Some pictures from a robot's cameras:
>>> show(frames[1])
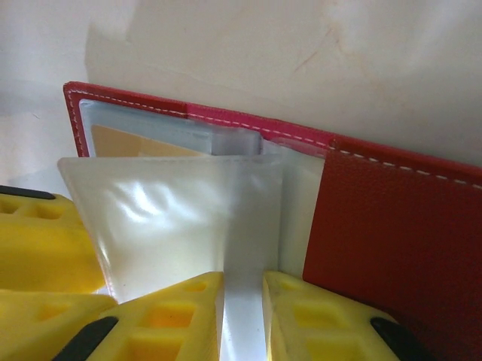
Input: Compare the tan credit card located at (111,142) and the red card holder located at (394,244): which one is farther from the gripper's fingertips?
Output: The tan credit card
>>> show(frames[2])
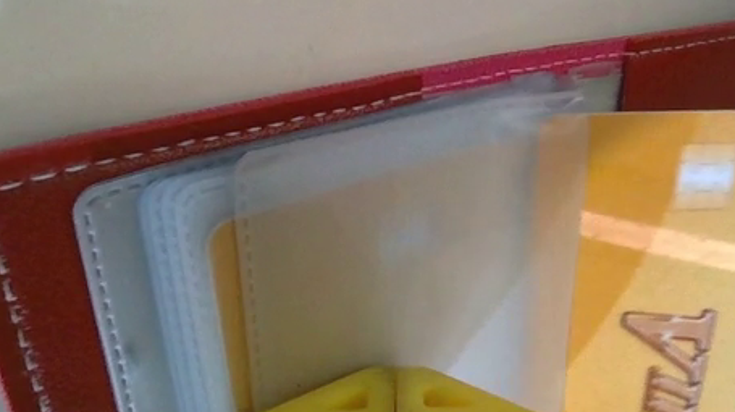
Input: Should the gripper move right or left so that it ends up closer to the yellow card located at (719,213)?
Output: Right
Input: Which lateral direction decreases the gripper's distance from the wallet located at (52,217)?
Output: Left
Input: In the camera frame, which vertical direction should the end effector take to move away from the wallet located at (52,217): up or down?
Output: Down
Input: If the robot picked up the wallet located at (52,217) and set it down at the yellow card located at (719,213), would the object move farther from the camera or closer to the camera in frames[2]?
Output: Farther
